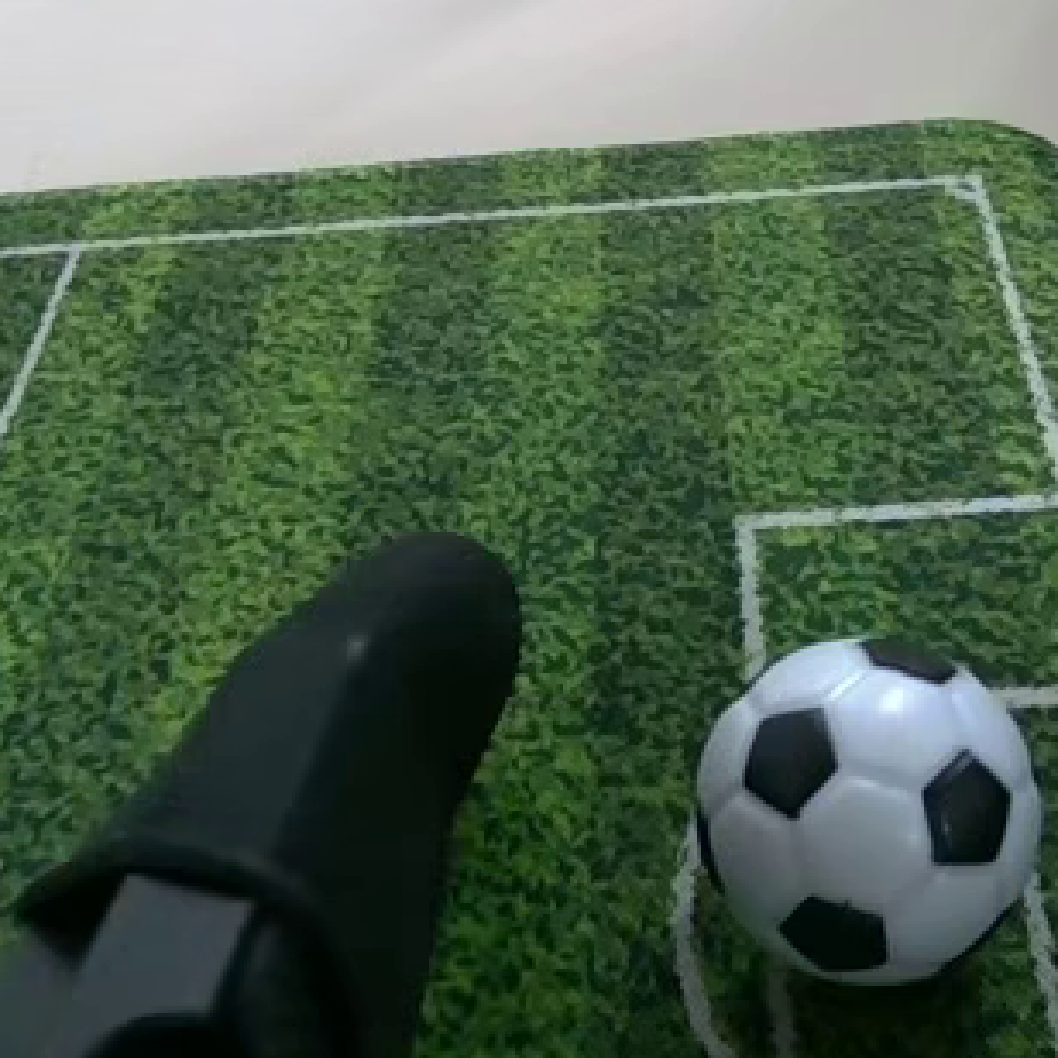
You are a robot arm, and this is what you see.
Q: How wide is the ball, so I know how far to open the claw in m?
A: 0.022
Q: What's the distance to the ball from the camera position in m?
A: 0.085
